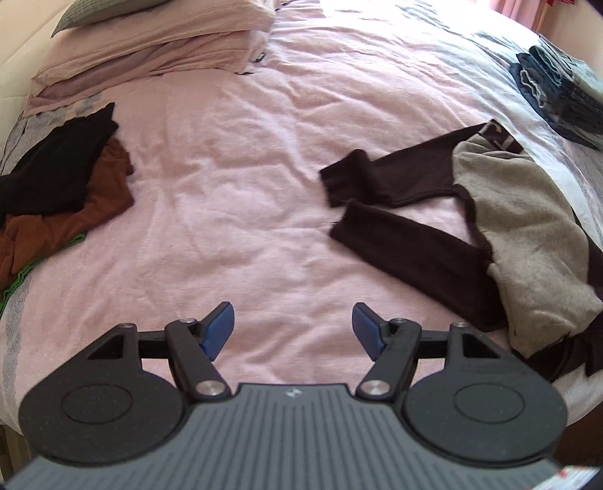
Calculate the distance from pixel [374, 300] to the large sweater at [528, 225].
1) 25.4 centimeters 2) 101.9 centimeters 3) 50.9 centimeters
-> 1) 25.4 centimeters
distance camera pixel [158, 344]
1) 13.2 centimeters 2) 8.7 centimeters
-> 2) 8.7 centimeters
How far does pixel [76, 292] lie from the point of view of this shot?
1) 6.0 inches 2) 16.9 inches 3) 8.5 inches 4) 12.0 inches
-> 4) 12.0 inches
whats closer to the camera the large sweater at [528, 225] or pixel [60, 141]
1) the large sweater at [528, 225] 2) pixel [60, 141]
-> 1) the large sweater at [528, 225]
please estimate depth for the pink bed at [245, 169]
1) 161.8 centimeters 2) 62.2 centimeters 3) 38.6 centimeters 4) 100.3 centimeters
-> 3) 38.6 centimeters
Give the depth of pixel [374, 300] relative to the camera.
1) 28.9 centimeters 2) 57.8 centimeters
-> 1) 28.9 centimeters
